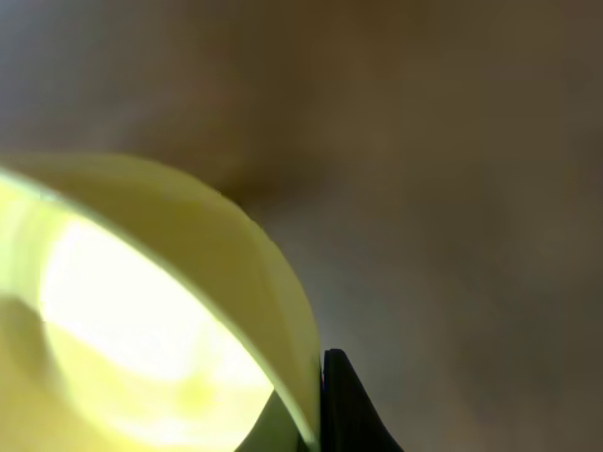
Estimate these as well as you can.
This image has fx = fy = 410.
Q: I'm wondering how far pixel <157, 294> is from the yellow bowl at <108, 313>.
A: 1.7 cm
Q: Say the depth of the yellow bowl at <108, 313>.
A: 13.2 cm
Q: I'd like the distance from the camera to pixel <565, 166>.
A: 16.5 cm
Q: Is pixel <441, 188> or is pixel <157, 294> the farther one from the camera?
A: pixel <441, 188>
